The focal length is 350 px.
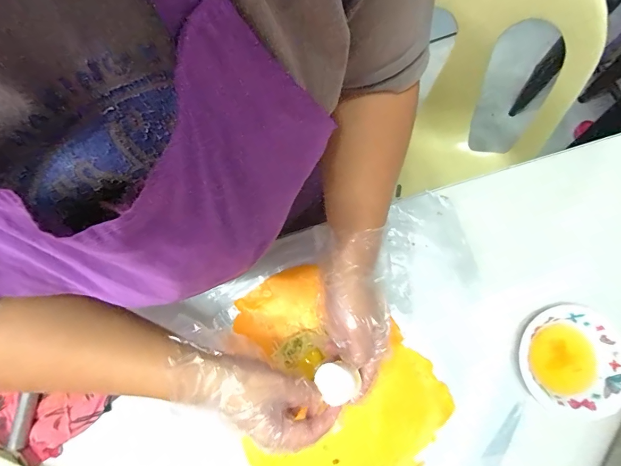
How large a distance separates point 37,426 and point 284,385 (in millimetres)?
337

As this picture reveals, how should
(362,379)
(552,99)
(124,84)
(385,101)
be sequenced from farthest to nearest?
(552,99), (362,379), (385,101), (124,84)

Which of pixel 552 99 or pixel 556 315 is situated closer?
pixel 556 315

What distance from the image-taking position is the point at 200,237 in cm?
17.4

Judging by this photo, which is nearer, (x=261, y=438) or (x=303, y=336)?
(x=261, y=438)

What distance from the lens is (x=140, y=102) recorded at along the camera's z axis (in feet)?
0.55

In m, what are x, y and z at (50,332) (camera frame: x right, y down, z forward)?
(-0.196, 0.075, 0.283)

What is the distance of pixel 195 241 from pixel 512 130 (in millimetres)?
1417

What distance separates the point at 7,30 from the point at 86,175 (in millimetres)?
63

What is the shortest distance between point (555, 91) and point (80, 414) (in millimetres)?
910

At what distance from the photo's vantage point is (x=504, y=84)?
129.1 cm

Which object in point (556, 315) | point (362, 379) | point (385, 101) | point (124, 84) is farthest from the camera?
point (556, 315)

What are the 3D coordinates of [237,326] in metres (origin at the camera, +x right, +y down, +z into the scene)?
(-0.091, 0.121, 0.460)

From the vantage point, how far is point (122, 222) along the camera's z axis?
131mm

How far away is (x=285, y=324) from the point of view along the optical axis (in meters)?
0.45

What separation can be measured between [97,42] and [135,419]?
0.47 meters

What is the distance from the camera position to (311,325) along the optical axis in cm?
44.7

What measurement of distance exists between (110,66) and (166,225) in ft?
0.23

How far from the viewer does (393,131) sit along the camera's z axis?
1.050 feet

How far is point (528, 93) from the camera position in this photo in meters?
1.23

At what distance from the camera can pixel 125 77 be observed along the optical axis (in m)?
0.16

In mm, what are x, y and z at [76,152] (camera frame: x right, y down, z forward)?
(-106, -37, 169)

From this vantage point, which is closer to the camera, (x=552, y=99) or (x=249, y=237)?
(x=249, y=237)
